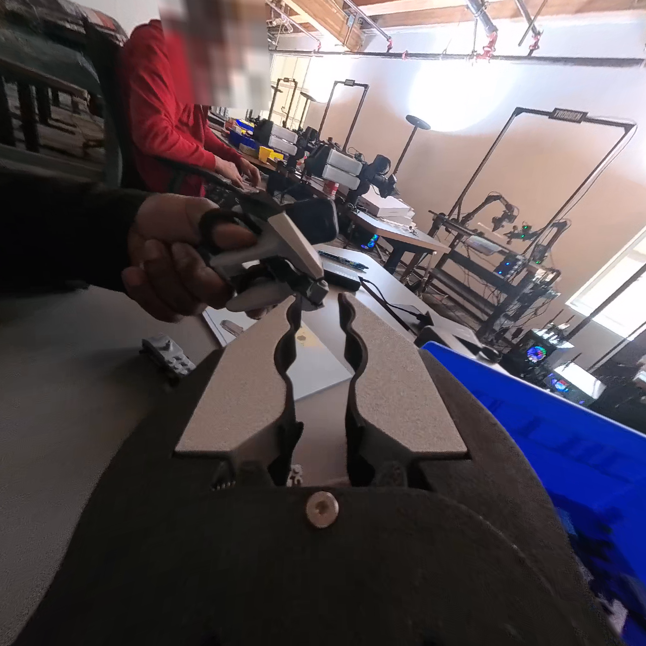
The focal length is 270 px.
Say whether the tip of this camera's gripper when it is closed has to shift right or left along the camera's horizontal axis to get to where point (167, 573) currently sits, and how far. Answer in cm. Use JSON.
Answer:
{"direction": "left", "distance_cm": 2.3}

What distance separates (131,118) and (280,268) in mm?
1144

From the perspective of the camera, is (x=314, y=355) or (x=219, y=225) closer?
(x=219, y=225)

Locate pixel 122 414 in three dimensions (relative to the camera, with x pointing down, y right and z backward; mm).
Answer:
(65, -143, -193)

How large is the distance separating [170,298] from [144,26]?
1.26 meters

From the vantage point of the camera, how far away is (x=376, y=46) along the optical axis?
4909 mm

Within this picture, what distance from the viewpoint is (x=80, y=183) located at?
22.1cm

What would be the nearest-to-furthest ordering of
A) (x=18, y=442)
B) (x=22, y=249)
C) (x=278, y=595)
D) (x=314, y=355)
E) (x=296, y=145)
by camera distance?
(x=278, y=595), (x=18, y=442), (x=22, y=249), (x=314, y=355), (x=296, y=145)

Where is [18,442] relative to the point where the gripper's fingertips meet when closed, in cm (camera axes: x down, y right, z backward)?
(8.5, -17.7, -0.5)

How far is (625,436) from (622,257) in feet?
12.26

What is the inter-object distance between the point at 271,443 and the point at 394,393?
0.04m

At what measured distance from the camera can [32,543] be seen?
130 millimetres

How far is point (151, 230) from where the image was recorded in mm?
209

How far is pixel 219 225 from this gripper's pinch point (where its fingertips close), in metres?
0.08

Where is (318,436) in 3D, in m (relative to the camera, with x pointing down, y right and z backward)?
(0.102, -0.004, -0.242)

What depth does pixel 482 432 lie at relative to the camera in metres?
0.07

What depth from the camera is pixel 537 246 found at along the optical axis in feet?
7.78

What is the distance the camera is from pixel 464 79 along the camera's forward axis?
145.00 inches

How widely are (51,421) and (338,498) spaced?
21.5 centimetres

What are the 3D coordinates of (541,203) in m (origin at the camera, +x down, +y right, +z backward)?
(-1.358, 2.485, -3.078)

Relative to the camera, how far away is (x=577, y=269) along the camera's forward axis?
2.91 metres

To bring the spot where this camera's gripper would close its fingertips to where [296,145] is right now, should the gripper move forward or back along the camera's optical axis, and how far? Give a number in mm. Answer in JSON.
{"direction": "forward", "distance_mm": 1516}

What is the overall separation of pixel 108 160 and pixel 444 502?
6.538ft

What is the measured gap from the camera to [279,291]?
0.629 ft

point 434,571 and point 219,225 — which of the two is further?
point 219,225

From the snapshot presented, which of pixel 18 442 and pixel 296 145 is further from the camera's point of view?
pixel 296 145

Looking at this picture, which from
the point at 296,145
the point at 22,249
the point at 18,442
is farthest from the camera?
the point at 296,145
